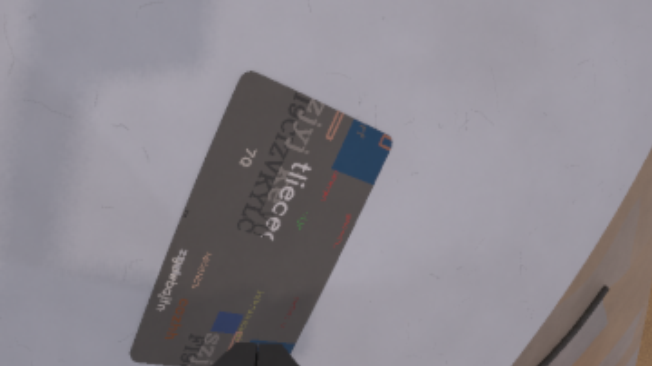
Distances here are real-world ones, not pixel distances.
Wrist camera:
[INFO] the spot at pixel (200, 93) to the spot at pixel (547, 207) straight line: 171 millimeters
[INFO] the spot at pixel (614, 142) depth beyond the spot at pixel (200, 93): 124 millimeters
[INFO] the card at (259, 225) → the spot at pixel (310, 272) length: 26 millimeters
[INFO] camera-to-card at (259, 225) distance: 134 millimeters
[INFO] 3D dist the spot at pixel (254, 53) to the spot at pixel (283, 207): 43 millimeters
